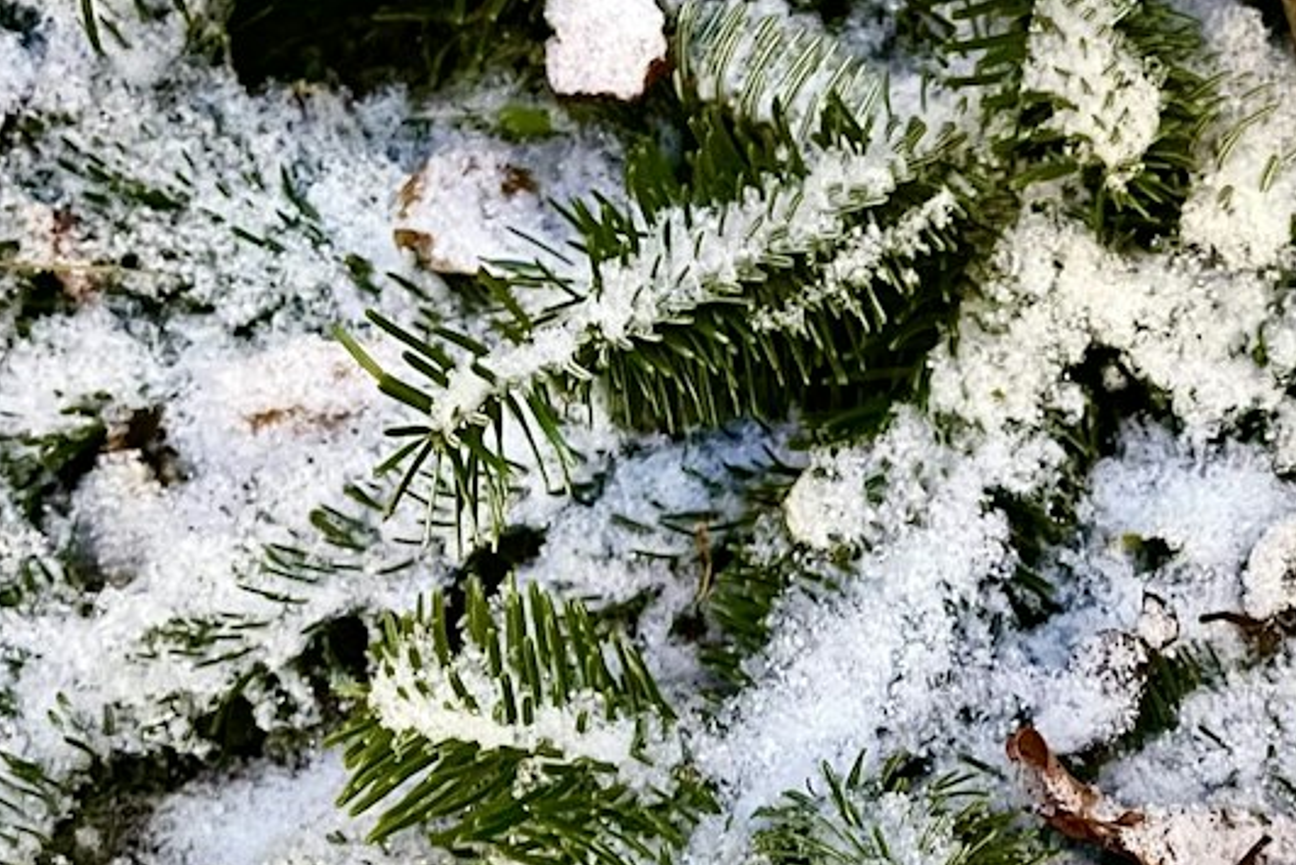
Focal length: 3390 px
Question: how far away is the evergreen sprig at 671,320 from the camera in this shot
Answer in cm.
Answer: The distance from the camera to the evergreen sprig at 671,320 is 43.1 cm.

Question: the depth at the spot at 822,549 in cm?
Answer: The z-distance from the camera to the spot at 822,549 is 46.9 cm.

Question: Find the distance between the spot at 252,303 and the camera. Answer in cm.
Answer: From the look of it, the spot at 252,303 is 47.9 cm from the camera.

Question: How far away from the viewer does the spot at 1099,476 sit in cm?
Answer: The spot at 1099,476 lies at roughly 48.8 cm from the camera.

